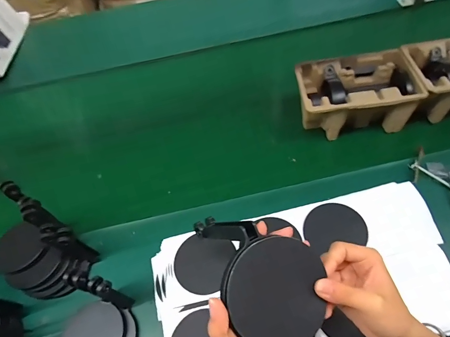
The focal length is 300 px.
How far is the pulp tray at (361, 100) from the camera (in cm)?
61.5
